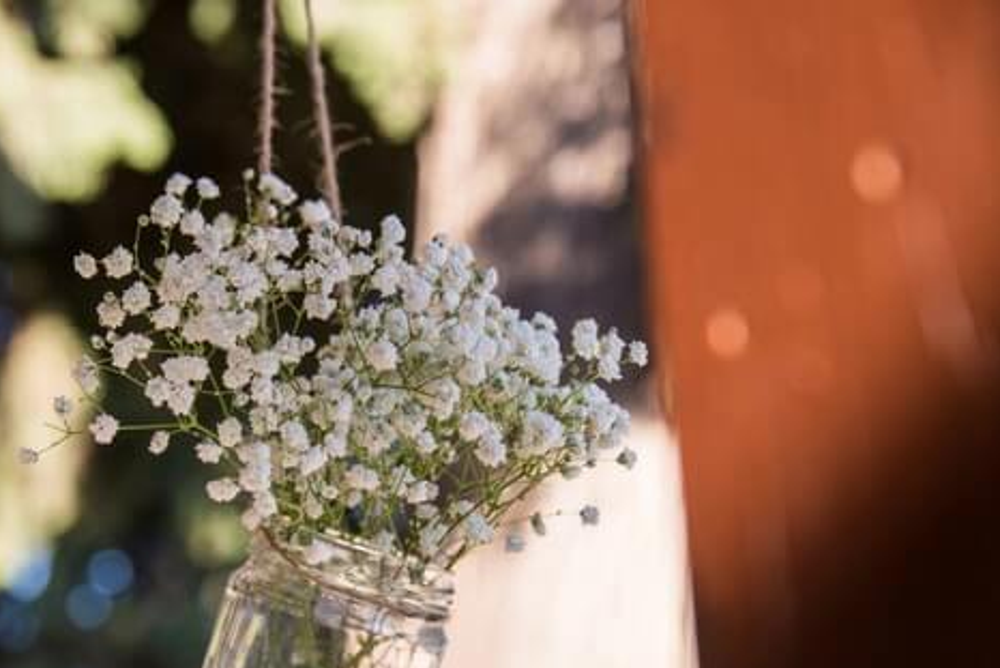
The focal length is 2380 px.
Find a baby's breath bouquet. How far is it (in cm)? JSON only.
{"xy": [333, 469], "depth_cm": 67.6}
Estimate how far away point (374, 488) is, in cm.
66.9
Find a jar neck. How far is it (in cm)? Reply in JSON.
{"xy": [361, 572], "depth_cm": 67.9}
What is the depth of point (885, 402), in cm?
74.6
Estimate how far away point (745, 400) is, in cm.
75.9
